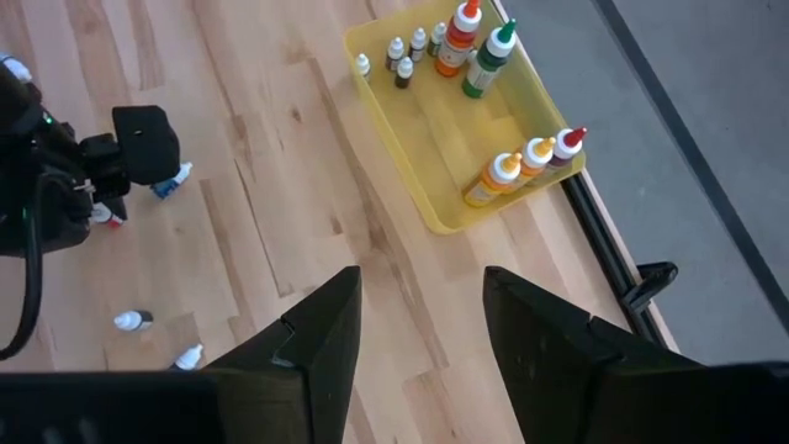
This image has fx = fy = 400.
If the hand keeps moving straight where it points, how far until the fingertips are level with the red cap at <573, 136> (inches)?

Approx. 12.0 in.

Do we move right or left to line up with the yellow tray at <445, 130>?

I'm going with right.

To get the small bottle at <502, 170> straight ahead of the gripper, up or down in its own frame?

The gripper should go down.

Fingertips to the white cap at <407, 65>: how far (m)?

My estimate: 0.409 m.

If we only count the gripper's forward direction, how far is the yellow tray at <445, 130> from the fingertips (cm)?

40.9 cm more.

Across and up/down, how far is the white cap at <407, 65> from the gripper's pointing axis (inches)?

Shift 0.3 in to the right and 2.3 in up.

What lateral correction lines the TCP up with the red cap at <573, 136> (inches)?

6.7 in to the right, approximately.

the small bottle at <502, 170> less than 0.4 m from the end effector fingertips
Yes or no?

yes

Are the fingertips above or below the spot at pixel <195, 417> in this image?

The fingertips appear above the spot at pixel <195, 417> in the image.

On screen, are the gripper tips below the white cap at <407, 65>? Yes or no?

Yes.

